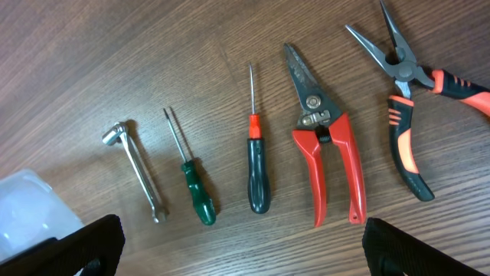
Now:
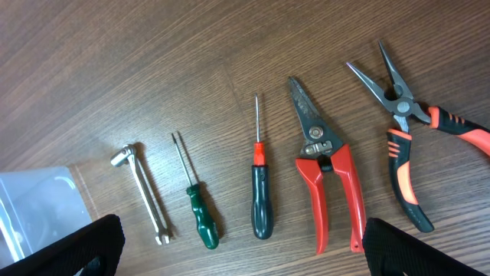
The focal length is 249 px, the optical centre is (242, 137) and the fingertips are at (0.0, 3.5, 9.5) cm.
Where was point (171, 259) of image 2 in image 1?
[169, 236]
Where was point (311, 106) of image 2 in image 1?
[308, 75]
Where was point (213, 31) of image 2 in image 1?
out of view
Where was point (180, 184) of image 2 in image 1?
[175, 161]
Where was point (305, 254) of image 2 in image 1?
[304, 227]
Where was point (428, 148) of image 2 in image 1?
[430, 115]
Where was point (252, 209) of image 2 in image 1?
[248, 184]
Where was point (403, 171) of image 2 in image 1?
[404, 140]
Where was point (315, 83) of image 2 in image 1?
[312, 49]
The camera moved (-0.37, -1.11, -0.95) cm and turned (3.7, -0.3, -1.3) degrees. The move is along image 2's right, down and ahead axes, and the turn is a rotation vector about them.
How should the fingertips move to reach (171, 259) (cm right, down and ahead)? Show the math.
Match in image 1: (169, 236)
Lens distortion: small
Without the rotation = (169, 236) rotated by (-3.7, 0.3, 1.3) degrees = (166, 253)
Disparity in y = 253 − 259 = -6 px, too small to triangulate
Estimated depth ≈ 30.9 cm
Right of the camera ≈ -8.9 cm
Down from the camera ≈ 15.3 cm
Offset = (right, down, depth) − fingertips = (-8.9, 15.3, 30.9) − (0.0, 3.5, 9.5) = (-8.9, 11.8, 21.4) cm
Between the fingers? no
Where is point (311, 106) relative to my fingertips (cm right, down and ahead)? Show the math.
Match in image 1: (308, 75)
Lens distortion: small
Without the rotation = (308, 75) rotated by (-3.7, 0.3, 1.3) degrees = (310, 93)
Disparity in y = 93 − 106 = -13 px
Pixels from centre = 93 − 137 = -44 px
Depth = (focal length × move down − pixels from centre × move ahead) / disparity = (249 × (-1.11) − (-44) × (-0.95)) / (-13) = (-276.39 − 41.8) / (-13) = -318.19 / (-13) = 24.5 cm
Right of the camera = (x − centre x) × depth / focal length = (311 − 242) × 24.5 / 249 = 6.8 cm
Down from the camera = (y − centre y) × depth / focal length = (106 − 137) × 24.5 / 249 = -3.1 cm
Offset = (right, down, depth) − fingertips = (6.8, -3.1, 24.5) − (0.0, 3.5, 9.5) = (6.8, -6.6, 15.0) cm
Between the fingers? no
